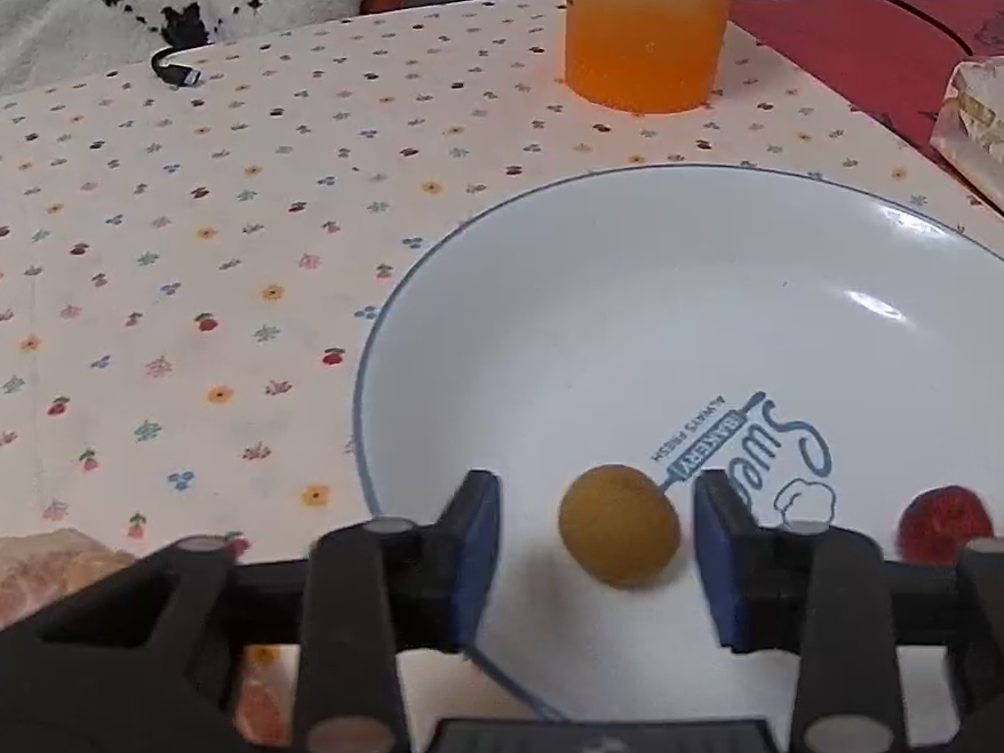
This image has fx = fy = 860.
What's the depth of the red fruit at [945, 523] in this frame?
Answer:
187mm
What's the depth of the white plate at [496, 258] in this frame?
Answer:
239mm
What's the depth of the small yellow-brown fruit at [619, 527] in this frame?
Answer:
184mm
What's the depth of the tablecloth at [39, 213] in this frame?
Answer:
292mm
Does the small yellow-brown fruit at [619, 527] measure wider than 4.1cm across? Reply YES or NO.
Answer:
NO
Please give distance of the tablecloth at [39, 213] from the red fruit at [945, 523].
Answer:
339mm
